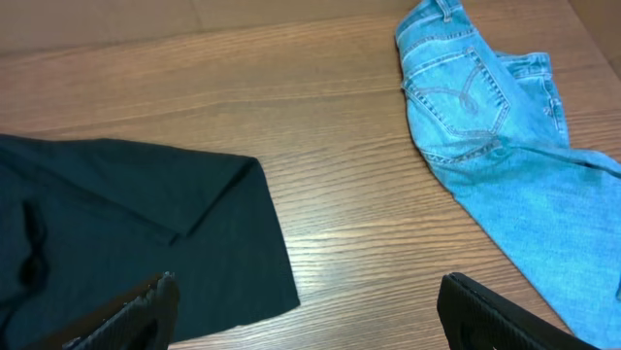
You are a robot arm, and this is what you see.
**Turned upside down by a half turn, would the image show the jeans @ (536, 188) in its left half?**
Yes

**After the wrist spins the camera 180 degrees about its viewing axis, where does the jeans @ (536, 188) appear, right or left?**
Left

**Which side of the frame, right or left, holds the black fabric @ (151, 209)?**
Left

